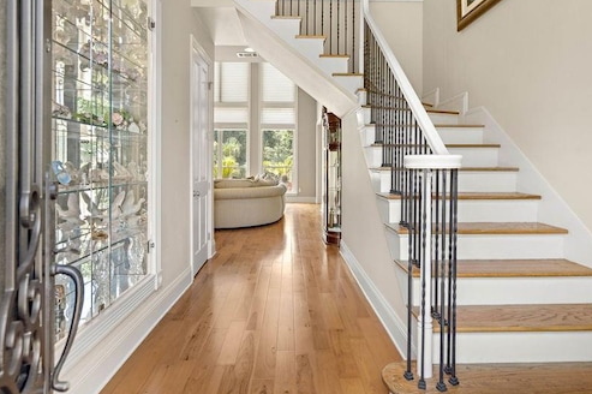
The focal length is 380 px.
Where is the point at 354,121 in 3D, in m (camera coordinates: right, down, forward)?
(0.59, -0.76, 3.77)

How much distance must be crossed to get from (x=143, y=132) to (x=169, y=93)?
47 centimetres

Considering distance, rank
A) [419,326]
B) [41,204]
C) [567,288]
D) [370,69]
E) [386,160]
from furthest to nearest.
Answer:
[370,69] → [386,160] → [567,288] → [419,326] → [41,204]

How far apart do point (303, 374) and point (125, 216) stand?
1.45 metres

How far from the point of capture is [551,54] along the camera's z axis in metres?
2.47

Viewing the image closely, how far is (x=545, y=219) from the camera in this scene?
98.4 inches

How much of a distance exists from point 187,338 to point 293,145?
9.39 m

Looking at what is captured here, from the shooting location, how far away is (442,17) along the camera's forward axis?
4176mm

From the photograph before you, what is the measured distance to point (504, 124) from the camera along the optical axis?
3.04 meters

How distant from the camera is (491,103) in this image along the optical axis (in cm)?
322

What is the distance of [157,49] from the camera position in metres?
2.56

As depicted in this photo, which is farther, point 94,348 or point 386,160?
point 386,160

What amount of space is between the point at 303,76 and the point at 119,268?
2.94 m

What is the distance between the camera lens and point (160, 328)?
99.1 inches

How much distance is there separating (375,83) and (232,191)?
376 cm

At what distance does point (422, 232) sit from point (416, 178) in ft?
0.85

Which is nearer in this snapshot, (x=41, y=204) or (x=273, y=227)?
(x=41, y=204)

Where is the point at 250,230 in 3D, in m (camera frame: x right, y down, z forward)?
(-0.78, 0.56, 6.47)

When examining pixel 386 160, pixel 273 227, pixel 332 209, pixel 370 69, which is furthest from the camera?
pixel 273 227

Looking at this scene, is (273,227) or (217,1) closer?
(217,1)

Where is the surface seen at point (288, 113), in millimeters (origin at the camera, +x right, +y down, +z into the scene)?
(-214, -2546, 11408)

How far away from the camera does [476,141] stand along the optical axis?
3.34 m

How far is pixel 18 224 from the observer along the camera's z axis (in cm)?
57
